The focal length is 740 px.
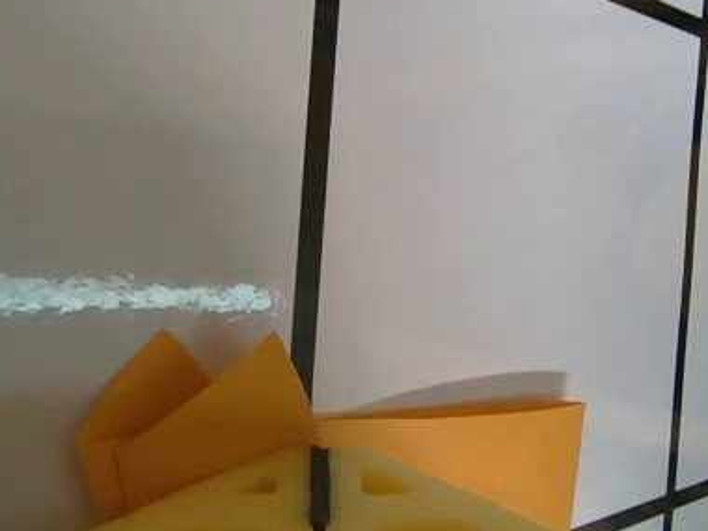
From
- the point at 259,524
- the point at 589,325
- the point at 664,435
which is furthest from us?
the point at 664,435

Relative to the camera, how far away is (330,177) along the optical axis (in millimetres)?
96

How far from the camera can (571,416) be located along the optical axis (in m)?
0.132

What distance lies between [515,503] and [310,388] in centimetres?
5.0

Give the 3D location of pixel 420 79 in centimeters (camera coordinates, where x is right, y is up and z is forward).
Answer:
(0.9, 2.7, 10.4)

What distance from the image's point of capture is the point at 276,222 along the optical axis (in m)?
0.091

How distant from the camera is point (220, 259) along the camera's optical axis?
0.283ft

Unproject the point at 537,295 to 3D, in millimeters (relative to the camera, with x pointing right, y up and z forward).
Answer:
(31, -5, 127)

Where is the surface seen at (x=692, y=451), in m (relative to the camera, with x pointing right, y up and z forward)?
(0.074, -0.040, 0.168)

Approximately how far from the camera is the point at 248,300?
90 mm

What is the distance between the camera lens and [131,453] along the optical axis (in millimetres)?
81

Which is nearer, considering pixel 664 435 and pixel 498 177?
pixel 498 177

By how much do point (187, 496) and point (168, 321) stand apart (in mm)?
19

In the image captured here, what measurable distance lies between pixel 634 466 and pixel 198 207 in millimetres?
111

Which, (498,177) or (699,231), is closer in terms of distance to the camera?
(498,177)

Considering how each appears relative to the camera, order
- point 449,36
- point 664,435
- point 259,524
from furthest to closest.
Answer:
point 664,435 → point 449,36 → point 259,524

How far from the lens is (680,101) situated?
151 millimetres

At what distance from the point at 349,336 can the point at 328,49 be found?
3.8cm

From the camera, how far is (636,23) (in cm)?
13.8

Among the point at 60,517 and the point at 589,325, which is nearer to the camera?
the point at 60,517

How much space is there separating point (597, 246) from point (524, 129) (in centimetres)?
3.0

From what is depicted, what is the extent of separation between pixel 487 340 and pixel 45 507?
7.0cm

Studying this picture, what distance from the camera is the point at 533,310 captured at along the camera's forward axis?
0.126 m
